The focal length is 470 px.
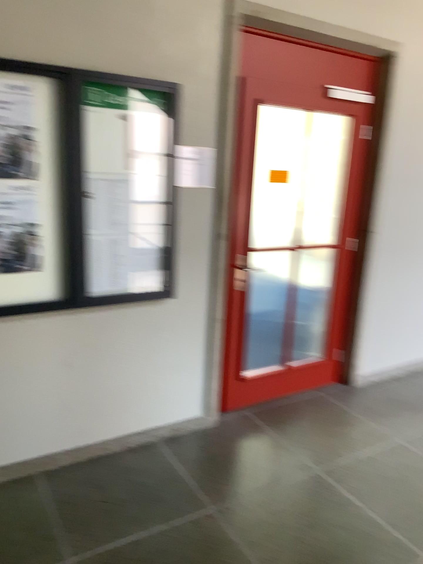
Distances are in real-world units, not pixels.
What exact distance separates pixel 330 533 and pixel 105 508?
3.43ft

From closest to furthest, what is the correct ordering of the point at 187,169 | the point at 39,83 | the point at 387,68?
the point at 39,83 → the point at 187,169 → the point at 387,68

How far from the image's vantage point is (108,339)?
8.34 ft

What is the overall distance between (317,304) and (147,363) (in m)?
1.51

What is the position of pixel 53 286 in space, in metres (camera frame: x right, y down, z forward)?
(-0.77, 0.05, 2.29)

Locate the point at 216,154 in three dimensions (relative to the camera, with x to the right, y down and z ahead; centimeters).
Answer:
(3, -69, 267)

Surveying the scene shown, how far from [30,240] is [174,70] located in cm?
114

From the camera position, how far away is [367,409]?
3293mm

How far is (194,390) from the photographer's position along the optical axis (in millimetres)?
2945

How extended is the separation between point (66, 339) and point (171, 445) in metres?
0.90

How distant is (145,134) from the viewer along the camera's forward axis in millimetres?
2385

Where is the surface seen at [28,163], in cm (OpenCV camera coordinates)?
(-82, -51, 212)

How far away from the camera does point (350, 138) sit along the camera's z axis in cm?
329

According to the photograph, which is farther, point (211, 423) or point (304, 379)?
point (304, 379)

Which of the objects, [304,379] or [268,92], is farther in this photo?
[304,379]

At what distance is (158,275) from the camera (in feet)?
8.63

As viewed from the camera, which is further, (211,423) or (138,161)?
(211,423)

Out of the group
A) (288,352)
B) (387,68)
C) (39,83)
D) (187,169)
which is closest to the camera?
(39,83)

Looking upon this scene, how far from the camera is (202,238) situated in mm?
2783

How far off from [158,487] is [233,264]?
1.29 metres

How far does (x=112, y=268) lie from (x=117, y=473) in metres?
1.08

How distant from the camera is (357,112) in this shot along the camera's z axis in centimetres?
322

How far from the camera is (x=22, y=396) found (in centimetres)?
237
